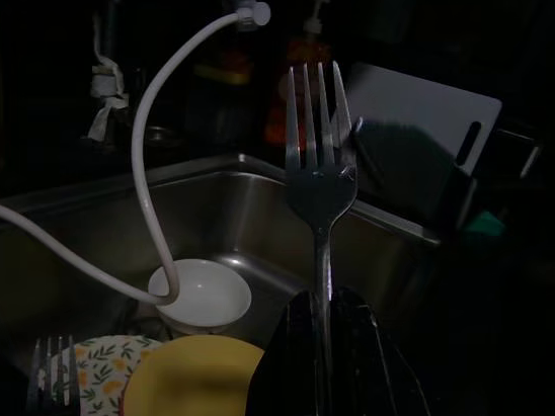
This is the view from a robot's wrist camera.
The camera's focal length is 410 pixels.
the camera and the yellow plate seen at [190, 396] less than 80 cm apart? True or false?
True

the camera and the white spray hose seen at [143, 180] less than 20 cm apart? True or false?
False

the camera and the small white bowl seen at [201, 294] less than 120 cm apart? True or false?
True

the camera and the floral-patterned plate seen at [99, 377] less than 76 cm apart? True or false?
True

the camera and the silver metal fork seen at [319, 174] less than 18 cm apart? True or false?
True

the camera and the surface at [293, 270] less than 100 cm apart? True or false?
True

